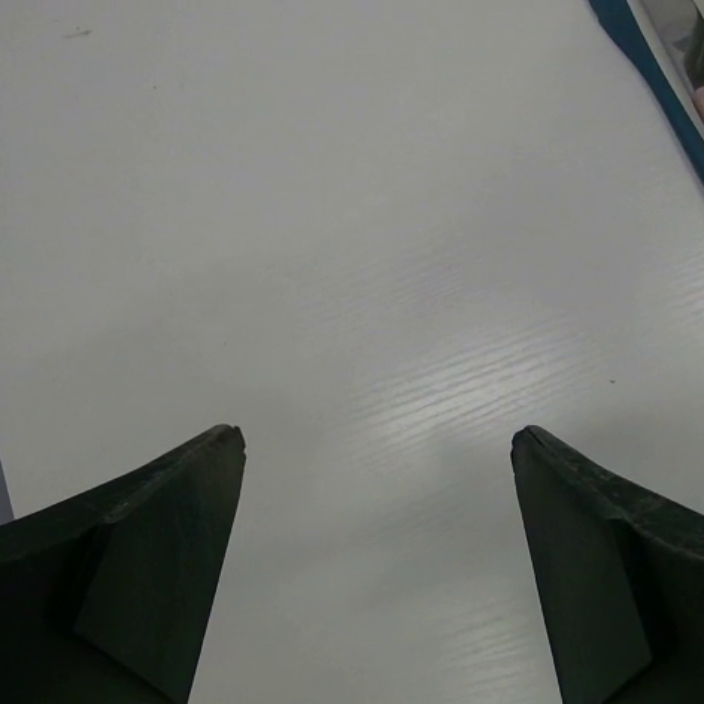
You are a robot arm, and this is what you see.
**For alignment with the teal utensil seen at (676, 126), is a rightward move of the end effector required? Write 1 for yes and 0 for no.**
1

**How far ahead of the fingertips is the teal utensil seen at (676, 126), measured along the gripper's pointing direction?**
15.4 centimetres along the approach axis.

